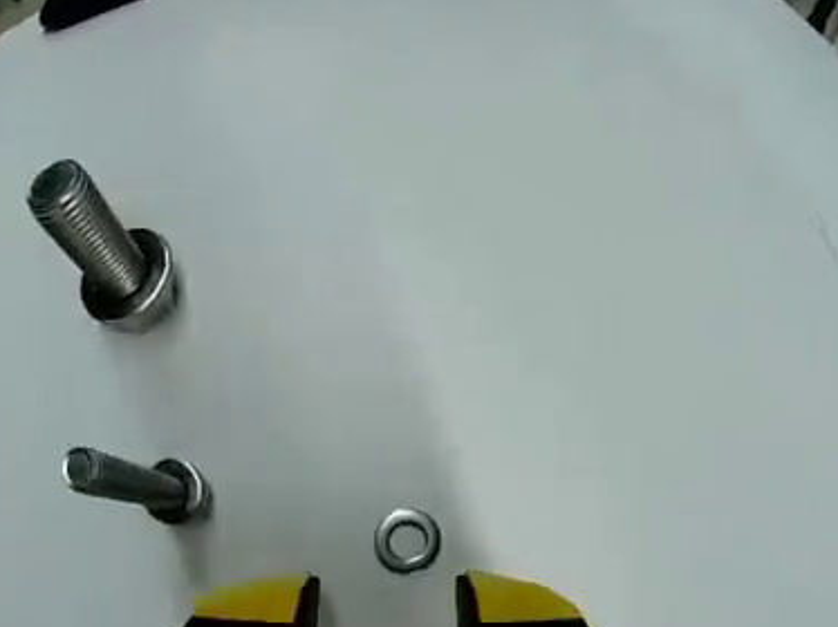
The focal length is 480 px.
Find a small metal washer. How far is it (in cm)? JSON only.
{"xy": [406, 518], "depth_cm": 13.3}
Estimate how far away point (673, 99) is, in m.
0.206
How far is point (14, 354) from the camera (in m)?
0.151
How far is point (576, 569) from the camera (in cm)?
12.7
